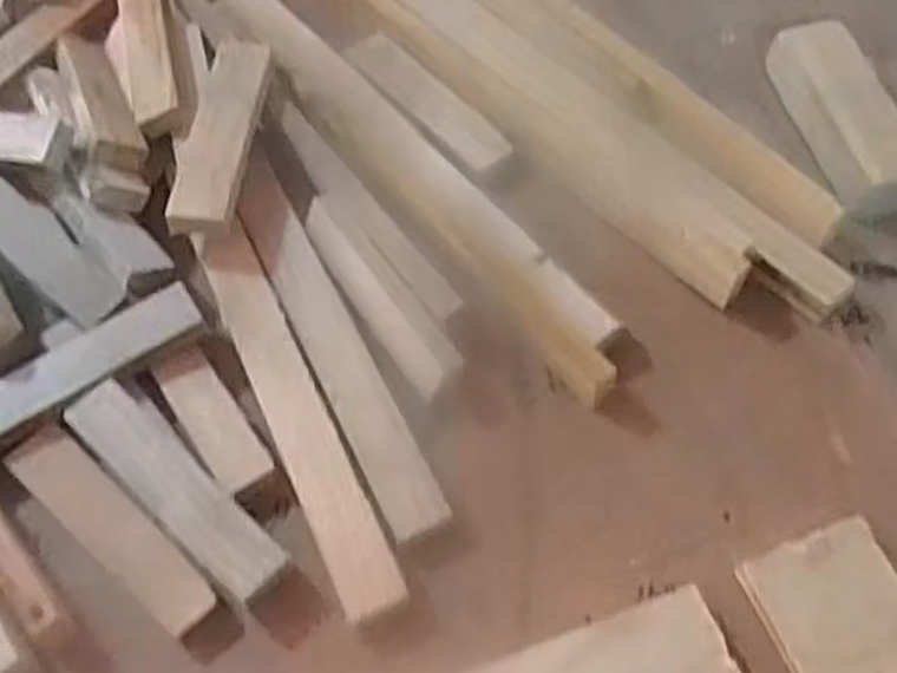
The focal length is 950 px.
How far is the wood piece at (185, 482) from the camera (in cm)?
54.5
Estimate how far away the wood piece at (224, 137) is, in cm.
64.6
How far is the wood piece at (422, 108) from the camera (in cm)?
72.0
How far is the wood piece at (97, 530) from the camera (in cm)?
55.0
